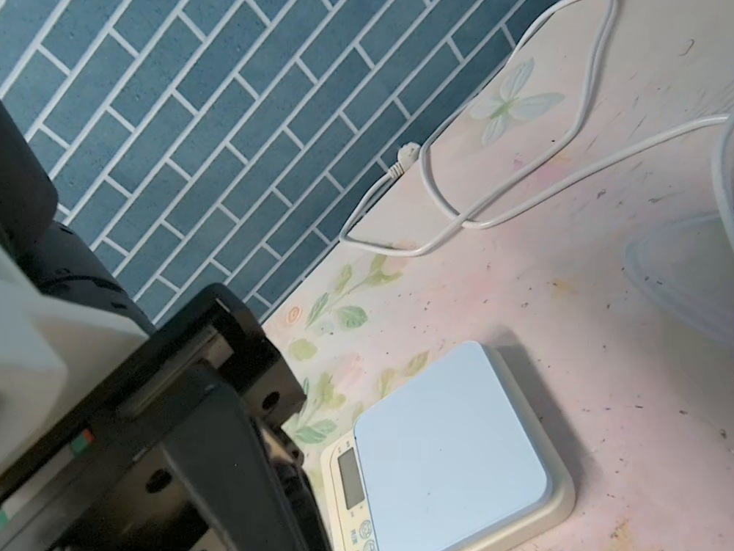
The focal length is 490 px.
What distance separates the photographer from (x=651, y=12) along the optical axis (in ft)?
1.69

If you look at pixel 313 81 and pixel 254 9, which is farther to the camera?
pixel 313 81

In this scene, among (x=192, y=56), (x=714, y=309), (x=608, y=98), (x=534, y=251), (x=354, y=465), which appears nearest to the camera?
(x=714, y=309)

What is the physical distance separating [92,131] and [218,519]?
56.3 cm

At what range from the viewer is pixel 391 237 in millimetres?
576

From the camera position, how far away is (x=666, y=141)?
1.391 ft

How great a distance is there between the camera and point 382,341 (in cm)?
49.3

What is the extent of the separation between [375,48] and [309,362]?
0.36 metres

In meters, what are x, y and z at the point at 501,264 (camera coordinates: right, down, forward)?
(0.115, -0.007, 0.454)

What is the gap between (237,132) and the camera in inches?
23.83

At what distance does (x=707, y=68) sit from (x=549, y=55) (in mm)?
171

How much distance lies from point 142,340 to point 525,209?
16.23 inches

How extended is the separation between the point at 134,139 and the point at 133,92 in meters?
0.05

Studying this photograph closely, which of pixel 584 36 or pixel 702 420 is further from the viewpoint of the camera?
pixel 584 36

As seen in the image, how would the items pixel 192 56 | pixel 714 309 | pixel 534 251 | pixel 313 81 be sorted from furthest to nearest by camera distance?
pixel 313 81 → pixel 192 56 → pixel 534 251 → pixel 714 309

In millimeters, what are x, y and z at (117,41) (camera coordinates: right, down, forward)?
(-268, -232, 515)

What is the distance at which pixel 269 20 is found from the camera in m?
0.56

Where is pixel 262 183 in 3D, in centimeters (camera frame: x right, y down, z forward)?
(-13.9, -11.1, 64.5)

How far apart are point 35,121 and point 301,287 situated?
0.35 meters

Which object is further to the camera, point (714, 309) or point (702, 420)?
point (714, 309)

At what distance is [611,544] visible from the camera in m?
0.29

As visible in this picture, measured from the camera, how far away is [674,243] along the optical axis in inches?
14.63

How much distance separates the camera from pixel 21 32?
477 mm
